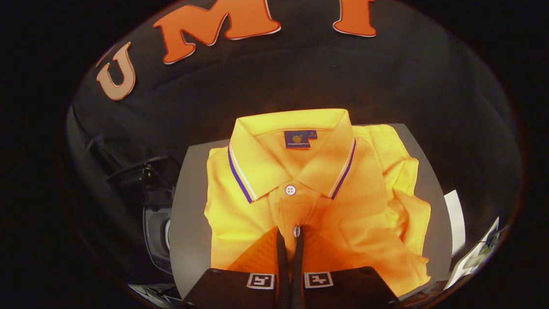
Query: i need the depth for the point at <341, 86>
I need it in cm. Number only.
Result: 50.6
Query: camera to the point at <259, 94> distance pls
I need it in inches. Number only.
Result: 20.9
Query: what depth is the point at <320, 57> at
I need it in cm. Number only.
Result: 41.0
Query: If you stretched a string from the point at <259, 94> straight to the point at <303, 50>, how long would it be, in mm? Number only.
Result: 242
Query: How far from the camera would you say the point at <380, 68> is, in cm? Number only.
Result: 41.3
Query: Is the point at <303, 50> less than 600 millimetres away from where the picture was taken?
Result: yes
